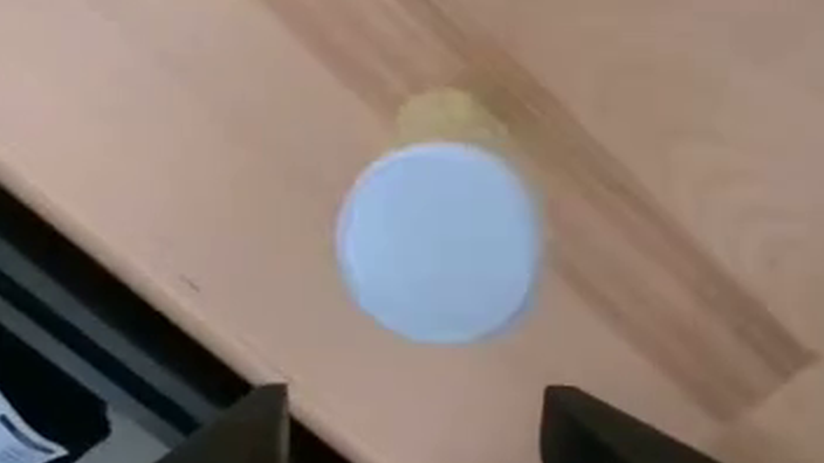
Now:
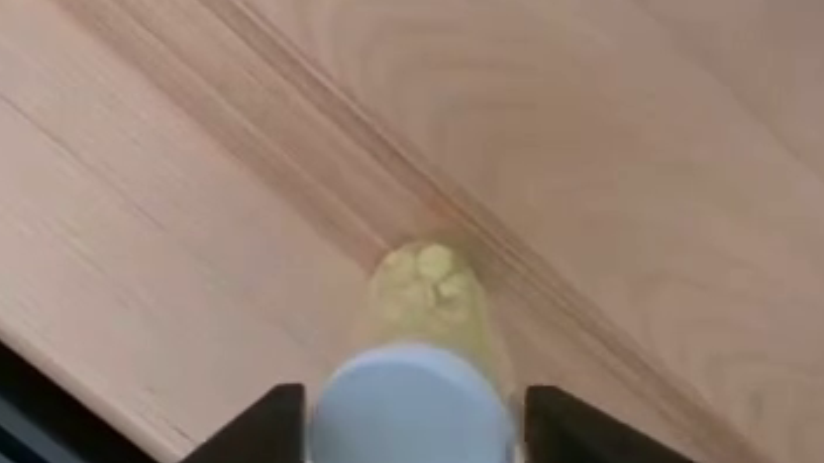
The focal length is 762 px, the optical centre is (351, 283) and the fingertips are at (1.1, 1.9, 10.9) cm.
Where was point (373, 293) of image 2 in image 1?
[393, 137]
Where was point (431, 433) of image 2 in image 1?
[462, 225]
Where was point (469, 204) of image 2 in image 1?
[492, 49]
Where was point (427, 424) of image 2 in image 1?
[458, 215]
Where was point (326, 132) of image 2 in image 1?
out of view
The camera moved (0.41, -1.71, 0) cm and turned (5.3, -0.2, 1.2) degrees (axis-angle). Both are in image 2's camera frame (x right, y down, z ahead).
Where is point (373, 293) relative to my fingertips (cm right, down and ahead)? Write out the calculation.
In image 1: (393, 137)
Lens distortion: small
Corrected for the turn = (393, 137) rotated by (-5.3, 0.2, -1.2) degrees = (393, 208)
Disparity in y = 208 - 293 = -85 px
Pixels from centre = 208 - 283 = -75 px
Depth = (focal length * move down - pixels from centre * move ahead) / disparity = (762 * (-1.71) - (-75) * 0) / (-85) = (-1303.02 - 0) / (-85) = -1303.02 / (-85) = 15.3 cm
Right of the camera = (x - centre x) * depth / focal length = (373 - 351) * 15.3 / 762 = 0.4 cm
Down from the camera = (y - centre y) * depth / focal length = (293 - 283) * 15.3 / 762 = 0.2 cm
Offset = (right, down, depth) - fingertips = (0.4, 0.2, 15.3) - (1.1, 1.9, 10.9) = (-0.7, -1.7, 4.4) cm
Between the fingers? no
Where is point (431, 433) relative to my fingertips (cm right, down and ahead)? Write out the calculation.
In image 1: (462, 225)
Lens distortion: small
Corrected for the turn = (462, 225) rotated by (-5.3, 0.2, -1.2) degrees = (464, 293)
Disparity in y = 293 - 433 = -140 px
Pixels from centre = 293 - 283 = 10 px
Depth = (focal length * move down - pixels from centre * move ahead) / disparity = (762 * (-1.71) - 10 * 0) / (-140) = (-1303.02 - 0) / (-140) = -1303.02 / (-140) = 9.3 cm
Right of the camera = (x - centre x) * depth / focal length = (431 - 351) * 9.3 / 762 = 1.0 cm
Down from the camera = (y - centre y) * depth / focal length = (433 - 283) * 9.3 / 762 = 1.8 cm
Offset = (right, down, depth) - fingertips = (1.0, 1.8, 9.3) - (1.1, 1.9, 10.9) = (-0.1, -0.1, -1.6) cm
Between the fingers? yes
